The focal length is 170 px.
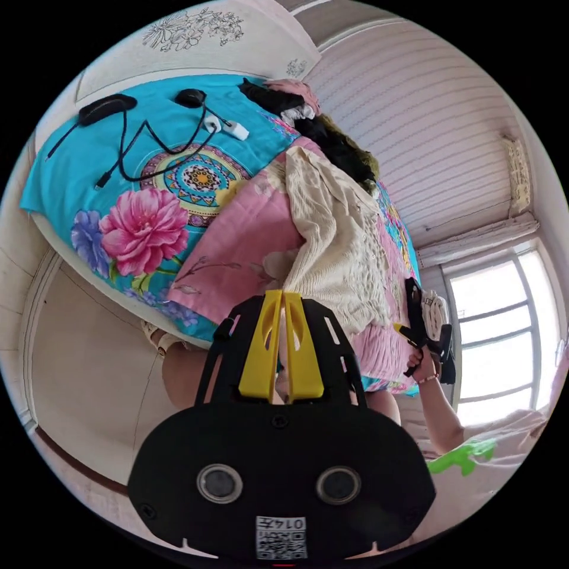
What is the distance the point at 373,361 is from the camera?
1.391 feet

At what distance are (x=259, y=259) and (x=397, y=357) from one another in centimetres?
69.0

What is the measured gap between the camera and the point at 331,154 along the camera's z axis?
58.4cm

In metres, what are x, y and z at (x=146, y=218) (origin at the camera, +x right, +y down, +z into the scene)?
(-0.171, -0.087, 0.150)

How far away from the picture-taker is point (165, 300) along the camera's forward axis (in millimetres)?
180

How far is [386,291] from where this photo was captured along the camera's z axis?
62.6cm

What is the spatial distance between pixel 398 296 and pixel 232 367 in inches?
34.93

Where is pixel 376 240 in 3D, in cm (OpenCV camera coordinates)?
(37.7, -20.8, 62.4)

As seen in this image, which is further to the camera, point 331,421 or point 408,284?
point 408,284

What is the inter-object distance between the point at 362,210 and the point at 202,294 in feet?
2.271

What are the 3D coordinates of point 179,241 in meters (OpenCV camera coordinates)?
(-0.131, -0.059, 0.175)

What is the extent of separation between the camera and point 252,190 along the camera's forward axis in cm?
24.5

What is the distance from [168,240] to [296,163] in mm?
416

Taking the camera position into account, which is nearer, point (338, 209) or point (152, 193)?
point (152, 193)

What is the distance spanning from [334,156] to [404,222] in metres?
1.952

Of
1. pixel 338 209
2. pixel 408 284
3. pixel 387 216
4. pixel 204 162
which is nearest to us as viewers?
pixel 204 162

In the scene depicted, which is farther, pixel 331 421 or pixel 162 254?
pixel 162 254

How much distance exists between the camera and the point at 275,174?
30.6 cm

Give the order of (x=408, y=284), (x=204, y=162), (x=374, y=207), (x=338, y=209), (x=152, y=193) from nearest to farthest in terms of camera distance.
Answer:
(x=152, y=193), (x=204, y=162), (x=338, y=209), (x=374, y=207), (x=408, y=284)

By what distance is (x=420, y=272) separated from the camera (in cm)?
203.9

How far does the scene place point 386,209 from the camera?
1.106 meters

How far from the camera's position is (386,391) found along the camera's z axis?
1.808ft

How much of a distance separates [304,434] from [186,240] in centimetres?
21.9
